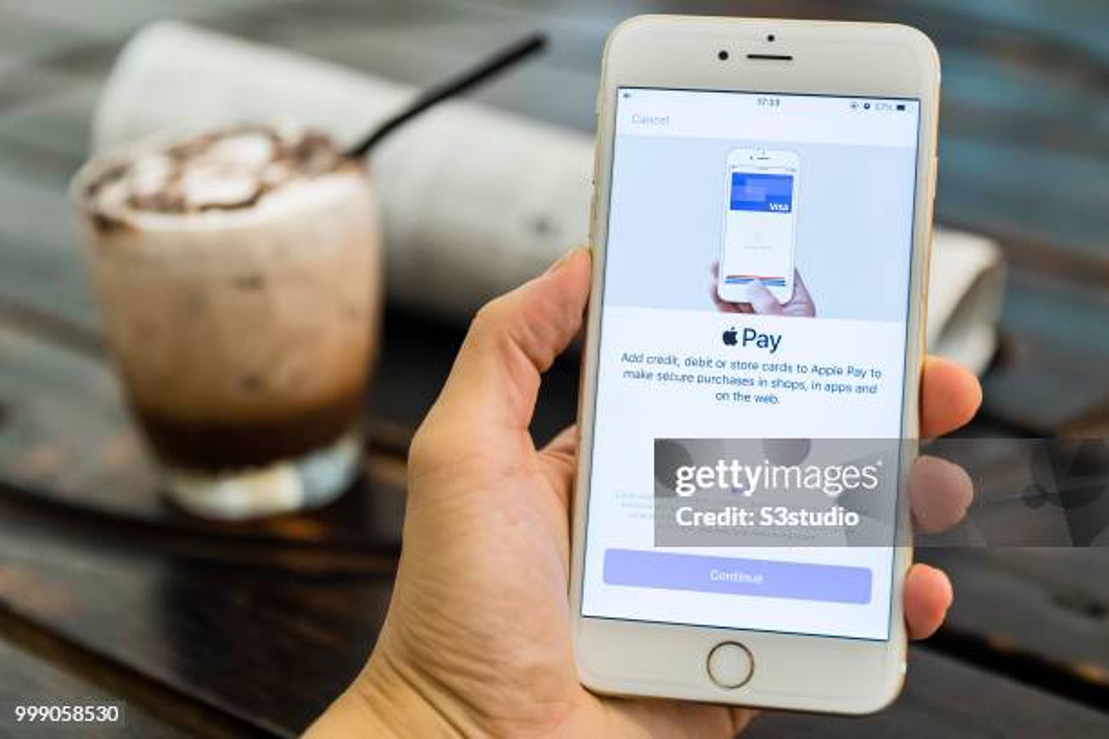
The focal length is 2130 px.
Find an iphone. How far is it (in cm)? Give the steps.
Location: (751, 386)
Edge pixels: (734, 701), (772, 22)
Span in the image = sqrt((772 - 734)^2 + (701 - 22)^2) = 680 px
Physical span: about 16.3 cm
Depth = focal length * physical span / span in the image = 2130 * 16.3 / 680 = 51.1 cm
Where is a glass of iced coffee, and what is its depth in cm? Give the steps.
Location: (240, 310)
Edge pixels: (207, 133), (276, 513)
Span in the image = sqrt((276 - 207)^2 + (513 - 133)^2) = 386 px
Physical span: about 10.6 cm
Depth = focal length * physical span / span in the image = 2130 * 10.6 / 386 = 58.5 cm
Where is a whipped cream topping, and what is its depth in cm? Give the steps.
Location: (212, 172)
Edge pixels: (86, 198), (337, 147)
Span in the image = sqrt((337 - 86)^2 + (198 - 147)^2) = 256 px
Physical span: about 7.1 cm
Depth = focal length * physical span / span in the image = 2130 * 7.1 / 256 = 59.1 cm
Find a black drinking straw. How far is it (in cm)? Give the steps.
Location: (452, 89)
Edge pixels: (347, 153), (544, 35)
Span in the image = sqrt((544 - 347)^2 + (153 - 35)^2) = 230 px
Physical span: about 6.4 cm
Depth = focal length * physical span / span in the image = 2130 * 6.4 / 230 = 59.3 cm
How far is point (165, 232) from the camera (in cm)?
56.5
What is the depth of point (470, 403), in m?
0.494
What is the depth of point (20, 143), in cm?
82.1
